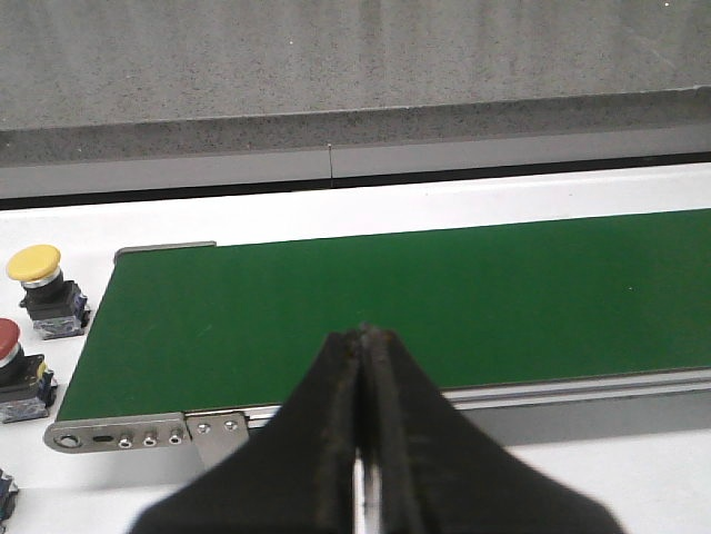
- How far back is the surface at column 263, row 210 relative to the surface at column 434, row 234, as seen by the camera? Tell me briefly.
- 14.5 cm, approximately.
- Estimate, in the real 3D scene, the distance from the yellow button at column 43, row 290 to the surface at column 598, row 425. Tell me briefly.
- My estimate is 41.9 cm.
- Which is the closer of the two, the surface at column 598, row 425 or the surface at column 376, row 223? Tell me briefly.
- Pretty sure it's the surface at column 598, row 425.
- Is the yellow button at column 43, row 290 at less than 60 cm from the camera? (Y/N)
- Y
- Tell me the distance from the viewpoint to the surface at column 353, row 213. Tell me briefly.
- I'd say 57.4 cm.
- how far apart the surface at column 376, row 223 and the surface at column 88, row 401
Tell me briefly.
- roughly 31.5 cm
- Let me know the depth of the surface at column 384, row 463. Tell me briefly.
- Maybe 7.8 cm.
